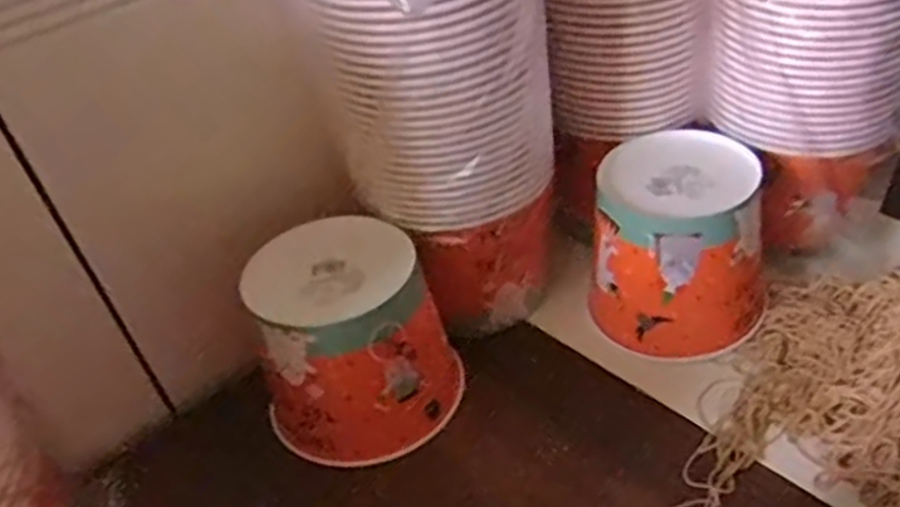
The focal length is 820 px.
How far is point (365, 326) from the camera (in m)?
0.580
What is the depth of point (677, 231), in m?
0.633
